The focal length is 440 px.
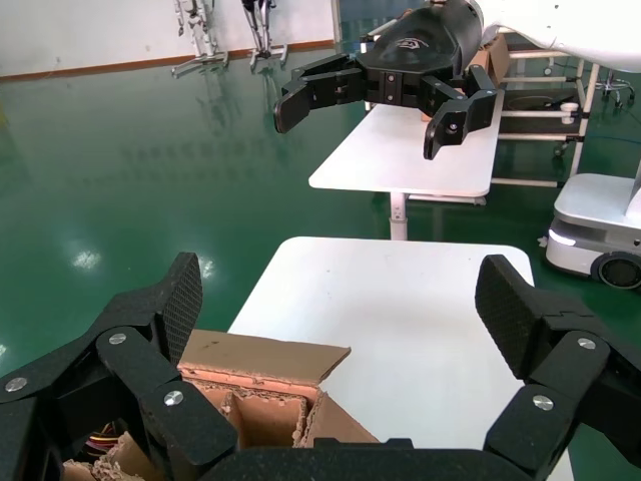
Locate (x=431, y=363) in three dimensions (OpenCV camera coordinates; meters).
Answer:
(0.189, 0.209, 0.741)

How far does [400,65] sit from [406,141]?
133.3 cm

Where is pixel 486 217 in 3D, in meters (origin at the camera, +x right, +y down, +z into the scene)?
(0.827, -0.113, 2.181)

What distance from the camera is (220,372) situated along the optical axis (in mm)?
415

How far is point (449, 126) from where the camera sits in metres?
0.265

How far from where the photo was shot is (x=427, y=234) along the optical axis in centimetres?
208.8

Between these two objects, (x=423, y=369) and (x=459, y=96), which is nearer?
(x=459, y=96)

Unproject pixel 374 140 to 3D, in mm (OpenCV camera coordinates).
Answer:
(205, -381, 1673)

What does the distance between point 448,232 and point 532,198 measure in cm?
56.7

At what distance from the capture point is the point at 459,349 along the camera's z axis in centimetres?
75.7

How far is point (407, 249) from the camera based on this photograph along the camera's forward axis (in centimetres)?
101.6

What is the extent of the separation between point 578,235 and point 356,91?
1542 mm

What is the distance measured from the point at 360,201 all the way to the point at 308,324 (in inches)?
75.79

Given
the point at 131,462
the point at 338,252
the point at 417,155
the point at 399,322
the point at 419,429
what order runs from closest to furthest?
the point at 131,462
the point at 419,429
the point at 399,322
the point at 338,252
the point at 417,155

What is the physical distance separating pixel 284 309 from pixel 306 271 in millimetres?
129

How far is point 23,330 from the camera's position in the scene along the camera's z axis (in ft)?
6.449

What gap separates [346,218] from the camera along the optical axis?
2.560 m

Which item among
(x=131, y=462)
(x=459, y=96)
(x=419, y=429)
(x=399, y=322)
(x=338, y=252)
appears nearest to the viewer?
(x=459, y=96)

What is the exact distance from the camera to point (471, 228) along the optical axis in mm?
2102

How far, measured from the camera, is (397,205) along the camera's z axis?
145.1 cm

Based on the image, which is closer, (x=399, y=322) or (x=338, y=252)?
(x=399, y=322)

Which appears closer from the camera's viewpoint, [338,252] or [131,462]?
[131,462]

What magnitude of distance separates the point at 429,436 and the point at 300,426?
13.12 inches
